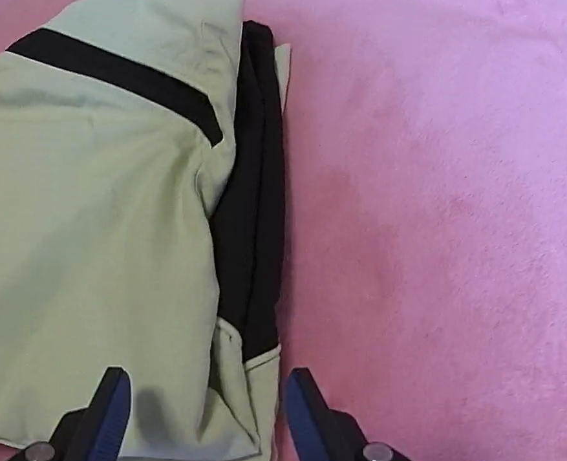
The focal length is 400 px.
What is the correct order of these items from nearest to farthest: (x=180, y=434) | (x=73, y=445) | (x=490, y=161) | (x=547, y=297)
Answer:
(x=73, y=445) → (x=180, y=434) → (x=547, y=297) → (x=490, y=161)

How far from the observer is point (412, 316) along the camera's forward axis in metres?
0.160

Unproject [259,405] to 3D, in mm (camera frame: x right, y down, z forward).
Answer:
(-7, 66, 139)

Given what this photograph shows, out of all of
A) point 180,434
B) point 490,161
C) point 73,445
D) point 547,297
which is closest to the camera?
point 73,445

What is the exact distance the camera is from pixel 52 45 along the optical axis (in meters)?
0.214

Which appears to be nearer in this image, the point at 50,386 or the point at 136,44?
the point at 50,386

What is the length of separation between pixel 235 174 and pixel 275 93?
6.2cm

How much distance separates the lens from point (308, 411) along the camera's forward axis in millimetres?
92

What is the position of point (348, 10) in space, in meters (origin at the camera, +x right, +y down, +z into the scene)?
(0.054, -0.161, 0.257)

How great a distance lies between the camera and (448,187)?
181mm

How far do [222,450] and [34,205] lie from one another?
0.499ft

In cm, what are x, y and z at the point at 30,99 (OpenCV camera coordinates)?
(-15.6, -8.9, 20.6)

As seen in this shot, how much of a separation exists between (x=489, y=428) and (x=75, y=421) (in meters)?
0.153

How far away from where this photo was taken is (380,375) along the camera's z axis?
0.153 meters

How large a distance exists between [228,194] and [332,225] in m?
0.050

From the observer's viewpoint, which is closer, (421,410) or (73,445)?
(73,445)

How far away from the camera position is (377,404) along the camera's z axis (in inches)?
5.83

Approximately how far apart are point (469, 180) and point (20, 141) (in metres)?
0.250

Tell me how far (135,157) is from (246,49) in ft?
0.315

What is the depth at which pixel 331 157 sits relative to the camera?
0.660 ft

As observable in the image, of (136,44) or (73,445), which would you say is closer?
(73,445)

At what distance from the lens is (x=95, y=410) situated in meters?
0.082

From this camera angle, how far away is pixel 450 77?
8.26 inches
